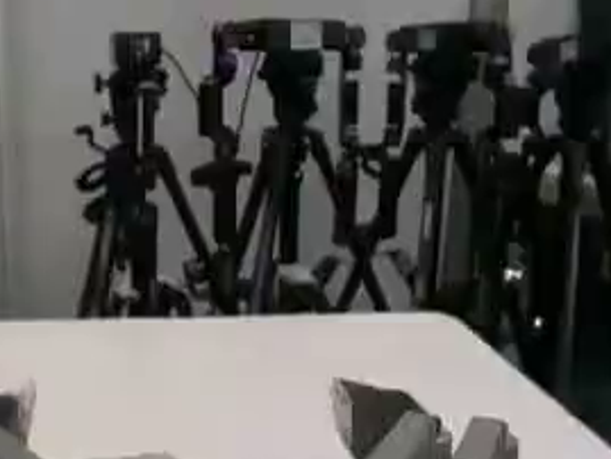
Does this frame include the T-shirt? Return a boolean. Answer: False
Give the pixel coordinates of any tripods. Answer: <339, 155>
Work out how far the surface at <344, 1> is from the camera's viewpoint. Roughly is fine. Write numbers in words. Answer: One hundred seventy-two centimetres
